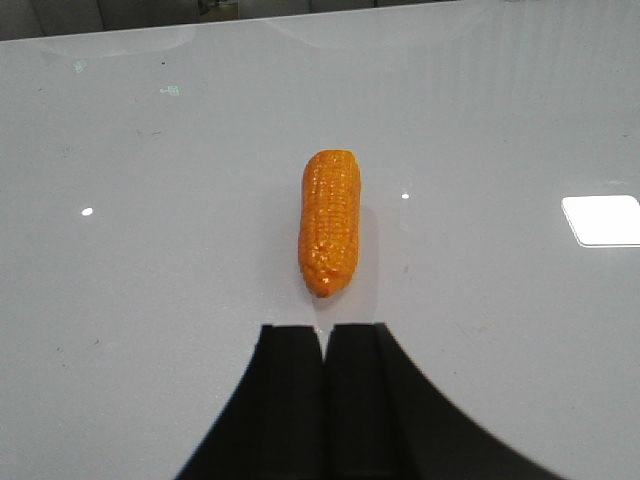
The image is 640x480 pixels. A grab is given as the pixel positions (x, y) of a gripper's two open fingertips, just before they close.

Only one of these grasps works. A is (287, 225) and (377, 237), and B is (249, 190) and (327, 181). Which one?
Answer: A

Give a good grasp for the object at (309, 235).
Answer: [[288, 232], [375, 229]]

